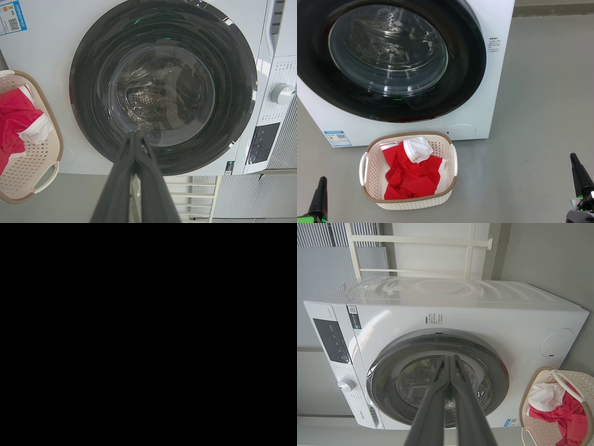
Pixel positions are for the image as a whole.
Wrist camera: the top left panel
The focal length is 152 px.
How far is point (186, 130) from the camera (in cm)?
42.9
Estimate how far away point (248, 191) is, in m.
1.417
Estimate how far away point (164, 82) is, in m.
0.406
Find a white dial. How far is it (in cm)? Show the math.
Position in the image: (281, 94)
Edges: (277, 103), (286, 84)
Apparent span = √((286 - 277)² + (103 - 84)²) = 21 px
True span ≈ 4.9 cm
Depth = focal length · true span / apparent span = 152 · 4.9 / 21 = 35.5 cm
